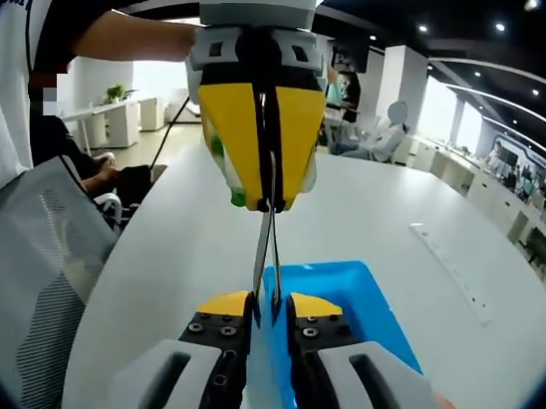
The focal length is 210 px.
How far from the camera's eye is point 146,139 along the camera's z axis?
9.846ft

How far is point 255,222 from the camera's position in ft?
1.175

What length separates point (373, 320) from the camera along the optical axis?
0.185m

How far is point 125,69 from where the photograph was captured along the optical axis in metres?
2.834

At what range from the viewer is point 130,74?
3024mm

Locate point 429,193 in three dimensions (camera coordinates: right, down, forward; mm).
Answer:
(586, -36, 627)

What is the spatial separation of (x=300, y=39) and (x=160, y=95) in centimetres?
460.0

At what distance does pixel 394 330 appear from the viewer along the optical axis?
154 mm

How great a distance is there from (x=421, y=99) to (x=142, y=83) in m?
5.786

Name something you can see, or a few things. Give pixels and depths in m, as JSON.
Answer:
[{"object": "container", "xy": [349, 294], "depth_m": 0.235}]

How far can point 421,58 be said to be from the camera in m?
2.564

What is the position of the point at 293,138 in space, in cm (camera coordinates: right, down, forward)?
(0.7, -2.3, 7.3)

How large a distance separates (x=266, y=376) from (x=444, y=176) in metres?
3.322

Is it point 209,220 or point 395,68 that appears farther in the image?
point 395,68

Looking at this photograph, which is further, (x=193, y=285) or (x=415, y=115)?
(x=415, y=115)

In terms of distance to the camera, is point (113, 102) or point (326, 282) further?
point (113, 102)

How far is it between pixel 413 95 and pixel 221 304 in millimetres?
4599

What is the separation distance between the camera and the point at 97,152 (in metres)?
2.379
